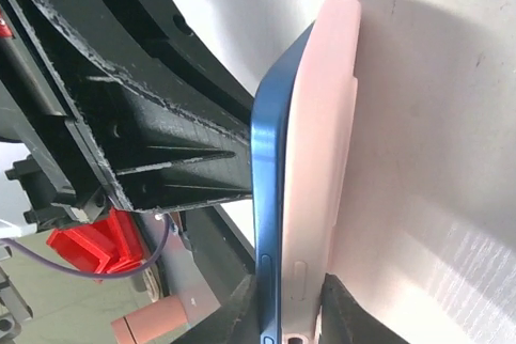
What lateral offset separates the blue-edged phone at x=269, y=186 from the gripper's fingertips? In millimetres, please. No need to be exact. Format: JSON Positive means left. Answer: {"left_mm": 5}
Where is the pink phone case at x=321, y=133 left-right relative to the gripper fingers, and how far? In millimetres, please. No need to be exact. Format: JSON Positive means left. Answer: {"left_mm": -8}
